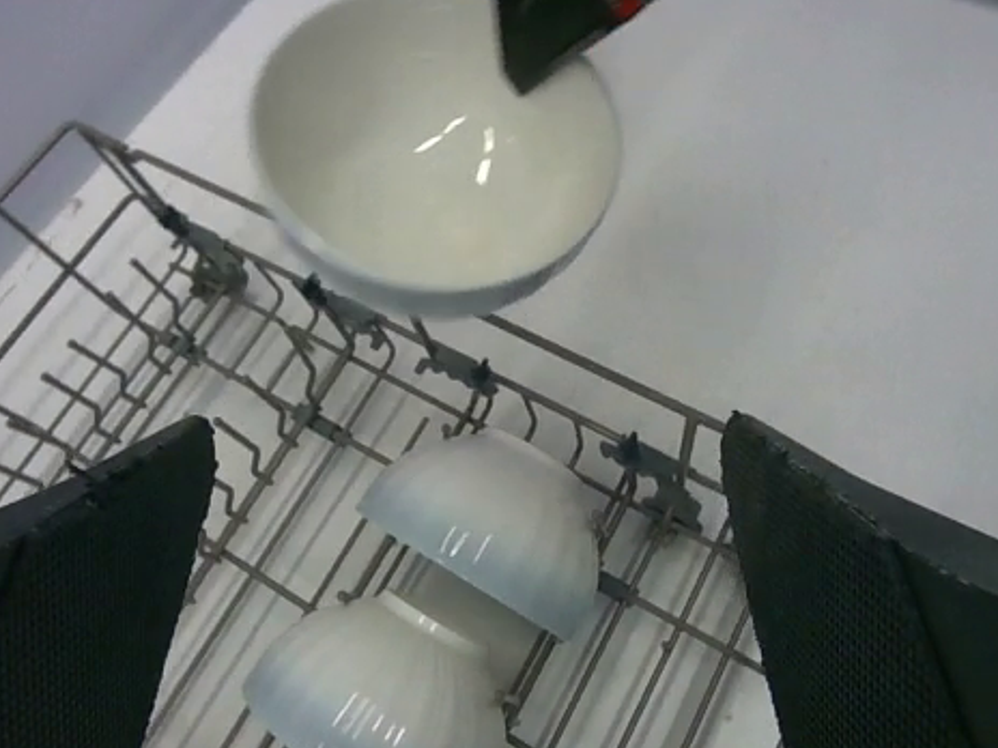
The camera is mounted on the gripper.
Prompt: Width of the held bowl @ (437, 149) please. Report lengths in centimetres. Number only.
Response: 12.0

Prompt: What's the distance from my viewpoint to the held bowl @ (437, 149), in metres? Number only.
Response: 0.313

